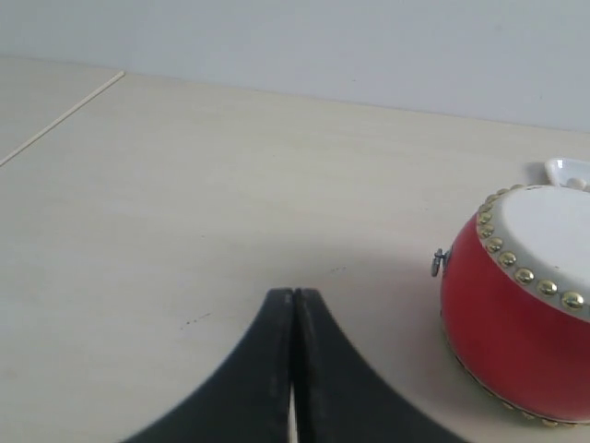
Q1. Quick one: depth of the drum at (521, 317)? No need to be exact.
A1. around 0.25 m

Q2. depth from camera for point (64, 336)
No need to be exact.
A2. around 0.31 m

Q3. Is point (543, 118) or is point (211, 425) the farther one from the camera?
A3. point (543, 118)

Q4. Which has the larger distance to the camera, point (138, 401) or point (324, 259)?
A4. point (324, 259)

Q5. Which one is less deep in the scene, point (45, 279) or point (474, 226)?
A5. point (474, 226)

